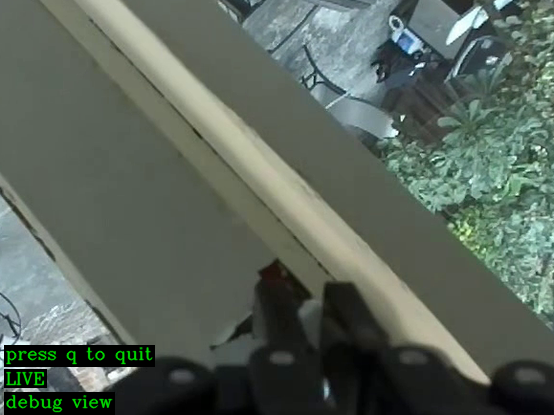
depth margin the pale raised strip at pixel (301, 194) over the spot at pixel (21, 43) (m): 0.090
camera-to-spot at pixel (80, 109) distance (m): 0.222
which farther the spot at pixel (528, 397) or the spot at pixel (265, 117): spot at pixel (265, 117)
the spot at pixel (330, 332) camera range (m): 0.161
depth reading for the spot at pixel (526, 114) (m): 2.312
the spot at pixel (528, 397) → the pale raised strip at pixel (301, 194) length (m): 0.205
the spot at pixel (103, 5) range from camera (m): 0.334
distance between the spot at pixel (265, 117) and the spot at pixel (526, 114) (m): 2.135
